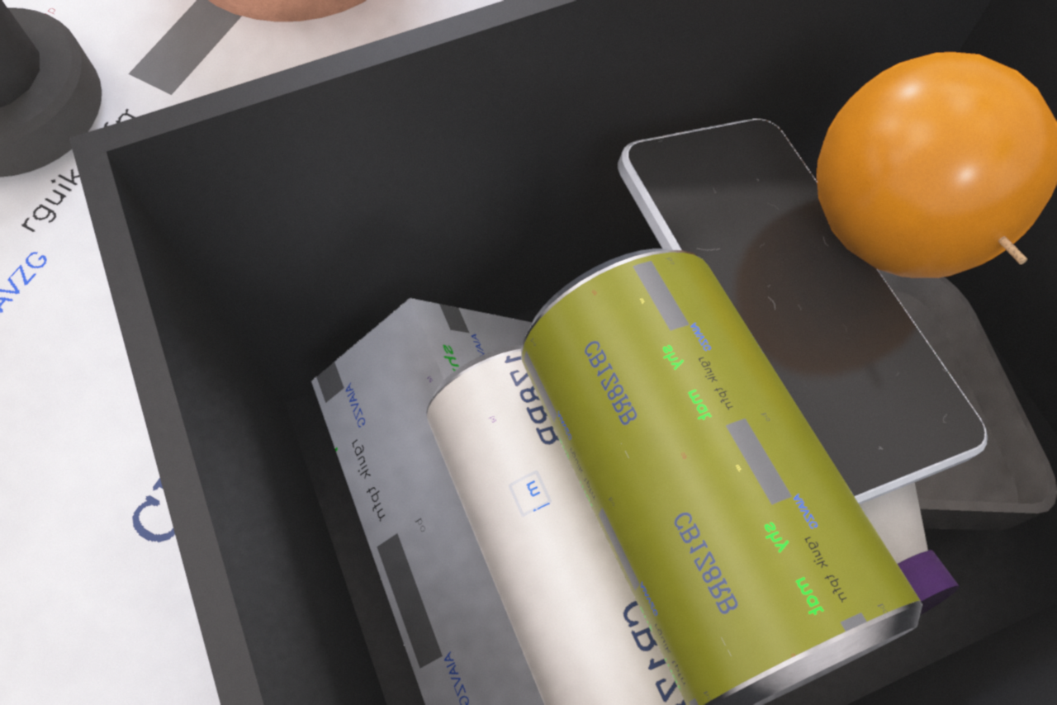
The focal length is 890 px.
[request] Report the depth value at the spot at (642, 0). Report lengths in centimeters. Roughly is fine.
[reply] 30
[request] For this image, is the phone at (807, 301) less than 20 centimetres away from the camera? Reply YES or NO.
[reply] NO
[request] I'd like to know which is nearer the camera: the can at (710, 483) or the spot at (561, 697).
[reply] can at (710, 483)
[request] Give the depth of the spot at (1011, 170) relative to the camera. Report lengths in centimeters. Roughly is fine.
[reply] 27
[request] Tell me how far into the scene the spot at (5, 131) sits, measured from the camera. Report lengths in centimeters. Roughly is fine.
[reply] 49
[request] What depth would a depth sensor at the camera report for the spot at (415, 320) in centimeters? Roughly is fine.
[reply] 36
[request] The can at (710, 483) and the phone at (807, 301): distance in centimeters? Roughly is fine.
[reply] 11
